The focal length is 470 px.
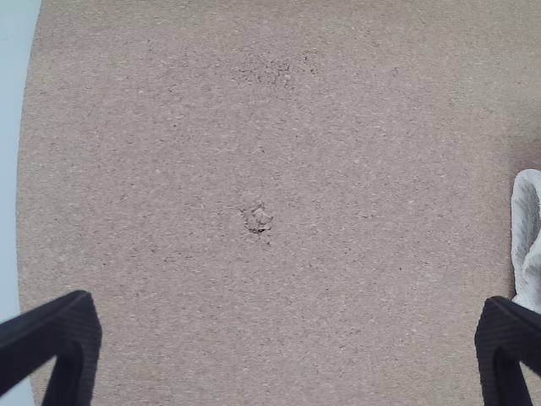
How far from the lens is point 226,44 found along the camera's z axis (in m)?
0.211

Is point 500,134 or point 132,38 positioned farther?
point 500,134

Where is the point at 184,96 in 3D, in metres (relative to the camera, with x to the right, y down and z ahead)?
(-0.050, -0.053, 0.206)

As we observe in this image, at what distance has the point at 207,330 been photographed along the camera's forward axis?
0.202 m

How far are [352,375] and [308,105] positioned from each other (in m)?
0.132

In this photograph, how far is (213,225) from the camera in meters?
0.205

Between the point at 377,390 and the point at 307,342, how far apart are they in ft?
0.151

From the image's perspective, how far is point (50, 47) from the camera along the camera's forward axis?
195mm

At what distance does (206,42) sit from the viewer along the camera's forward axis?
0.686 feet

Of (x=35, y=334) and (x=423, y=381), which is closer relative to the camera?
(x=35, y=334)

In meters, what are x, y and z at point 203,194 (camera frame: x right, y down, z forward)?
(-0.039, -0.007, 0.205)

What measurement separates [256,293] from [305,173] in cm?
5.9

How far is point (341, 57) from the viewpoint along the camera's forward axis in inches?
8.68

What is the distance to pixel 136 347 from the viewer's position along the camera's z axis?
196 millimetres

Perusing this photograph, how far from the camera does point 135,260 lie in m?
0.198

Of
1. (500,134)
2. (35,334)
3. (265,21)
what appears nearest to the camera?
(35,334)

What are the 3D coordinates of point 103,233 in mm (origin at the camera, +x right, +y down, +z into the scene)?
(-85, 10, 196)

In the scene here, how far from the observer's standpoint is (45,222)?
0.628 feet

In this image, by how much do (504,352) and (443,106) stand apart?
17.2cm

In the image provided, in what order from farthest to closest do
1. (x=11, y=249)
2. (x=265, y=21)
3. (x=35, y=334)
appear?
(x=265, y=21) → (x=11, y=249) → (x=35, y=334)

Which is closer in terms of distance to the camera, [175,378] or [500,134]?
[175,378]

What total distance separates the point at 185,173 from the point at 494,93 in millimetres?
175

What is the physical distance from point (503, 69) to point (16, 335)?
26.9 centimetres
